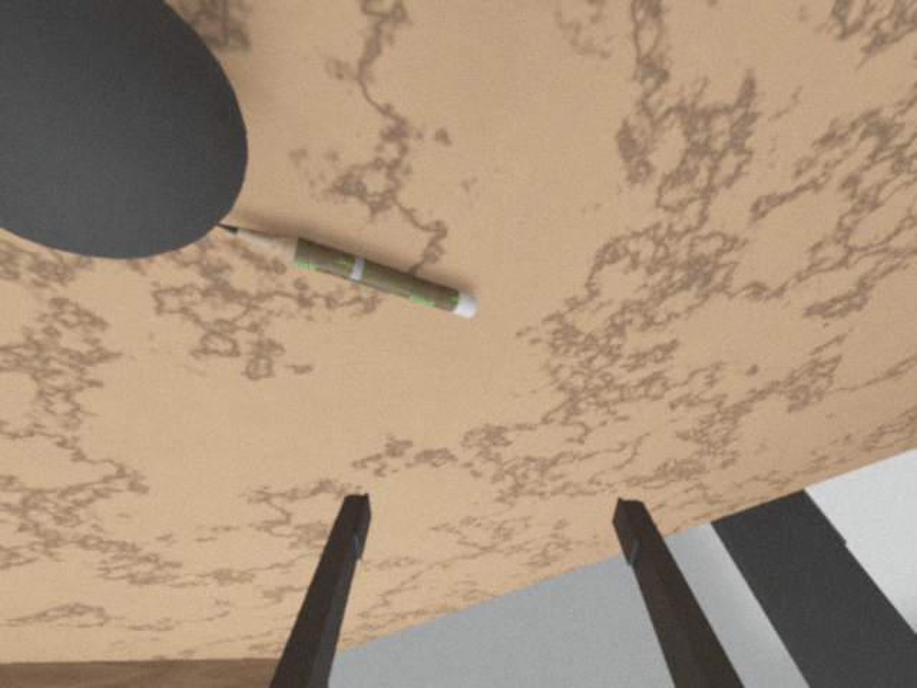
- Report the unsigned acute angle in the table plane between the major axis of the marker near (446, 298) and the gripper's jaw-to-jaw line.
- 31°
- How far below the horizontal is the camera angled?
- 42°
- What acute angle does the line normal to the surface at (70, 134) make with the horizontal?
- 67°
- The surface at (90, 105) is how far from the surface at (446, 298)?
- 14 cm
